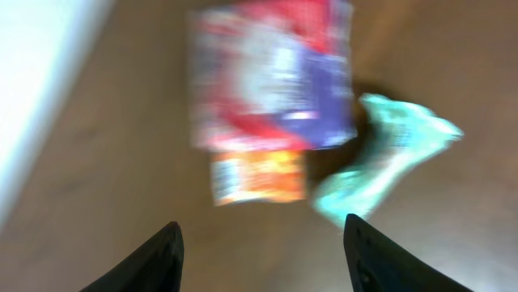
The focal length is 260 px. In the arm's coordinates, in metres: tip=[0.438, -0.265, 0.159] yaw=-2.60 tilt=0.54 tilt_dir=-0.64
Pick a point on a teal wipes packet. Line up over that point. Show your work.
Teal wipes packet: pixel (414, 135)
Going straight down, the gripper lands at: (294, 194)
Gap right in the image: about 0.099 m
Gap up in the image: about 0.052 m
Image right, in the arm's axes = (cos(yaw), sin(yaw)) = (cos(-2.60), sin(-2.60)) = (-0.857, -0.516)
Image up, in the arm's axes = (-sin(yaw), cos(yaw)) = (0.516, -0.857)
Move = gap right * image right + gap up * image up = 0.099 * (-0.857, -0.516) + 0.052 * (0.516, -0.857) = (-0.058, -0.096) m
New position = tip + move = (0.438, -0.265) + (-0.058, -0.096) = (0.380, -0.361) m
Distance to move = sqrt((-0.058)^2 + (-0.096)^2) = 0.112 m
Lined up already (within 0.02 m)? 0.112 >= 0.02, so no
